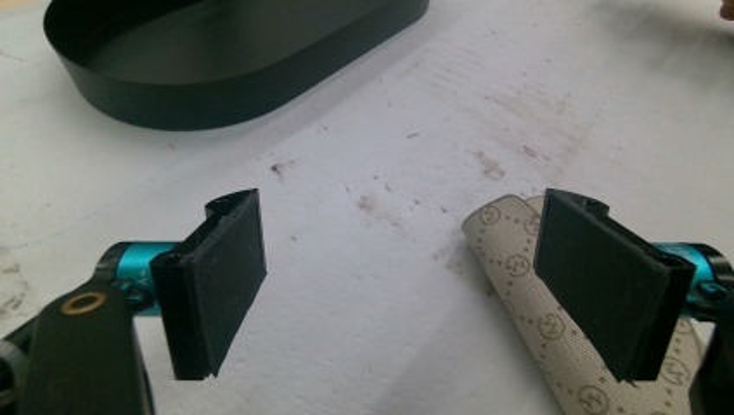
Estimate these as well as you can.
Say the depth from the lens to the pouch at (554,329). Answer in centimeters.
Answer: About 13.2cm.
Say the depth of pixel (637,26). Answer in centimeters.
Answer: About 33.7cm.
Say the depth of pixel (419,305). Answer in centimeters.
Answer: About 15.7cm.
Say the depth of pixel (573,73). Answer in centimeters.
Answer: About 27.9cm.
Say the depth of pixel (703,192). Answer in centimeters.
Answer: About 21.5cm.
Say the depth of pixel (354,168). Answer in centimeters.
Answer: About 20.0cm.
